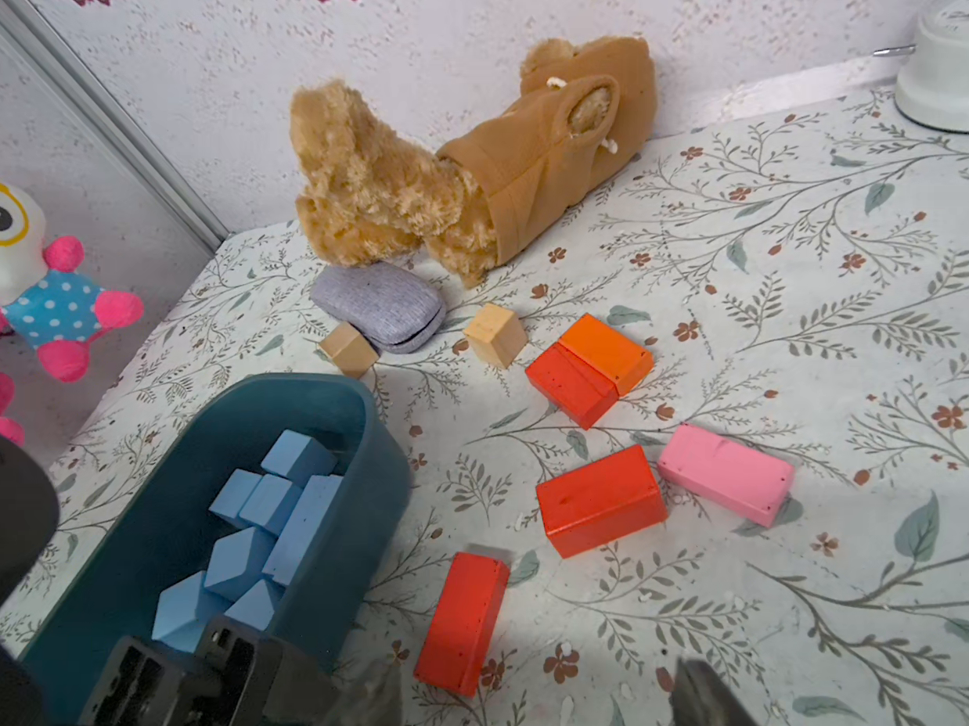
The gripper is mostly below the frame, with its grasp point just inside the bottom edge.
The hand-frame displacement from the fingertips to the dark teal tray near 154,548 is 25 cm to the left, 15 cm down and 20 cm forward.
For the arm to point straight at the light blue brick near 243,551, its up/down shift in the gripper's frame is 13 cm down.
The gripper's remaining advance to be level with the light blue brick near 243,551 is 18 cm.
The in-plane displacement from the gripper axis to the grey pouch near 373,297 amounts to 13 cm to the left and 4 cm down.
